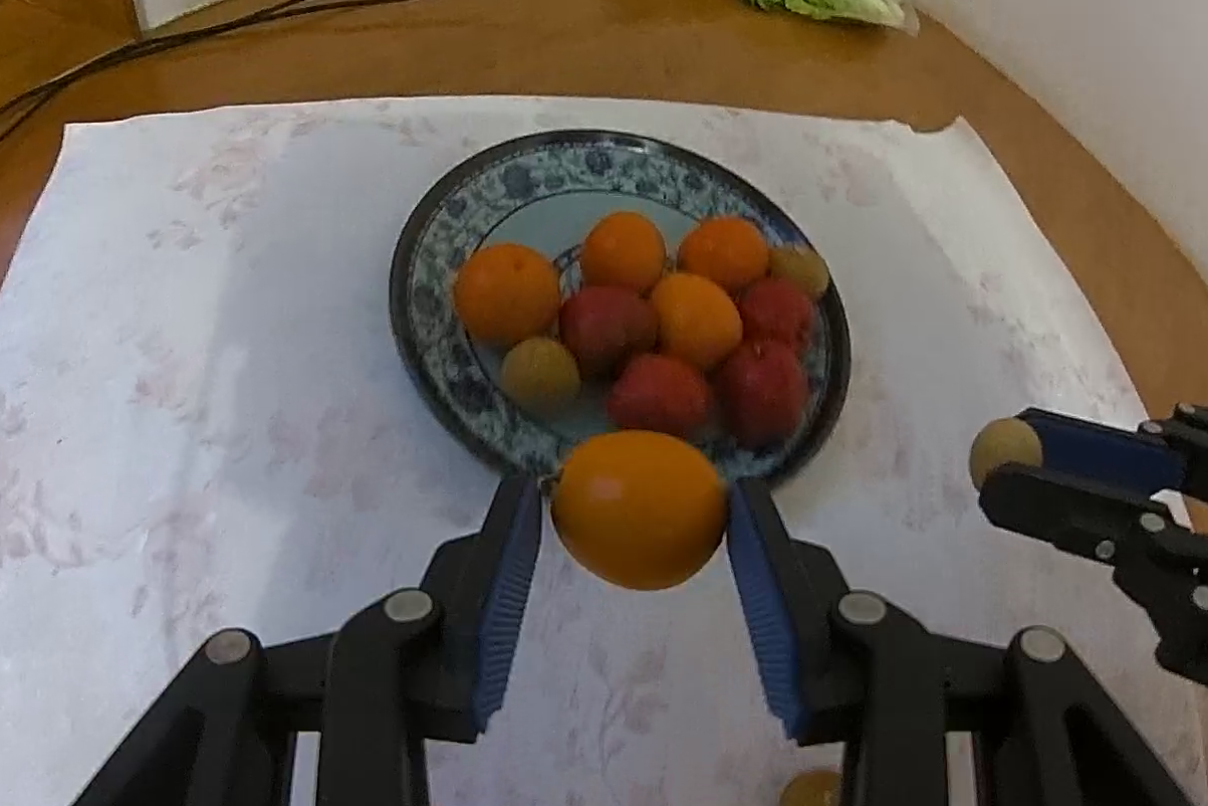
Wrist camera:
> If the two objects were slid sideways until they lined up along the camera's line of sight, which would block the other from view, the pale round fruit at (539,376) or the orange at (640,504)?
the orange
> If the gripper ignored the item closer to the image's top edge, which of the pale round fruit at (539,376) or the orange at (640,504) would it pick?
the orange
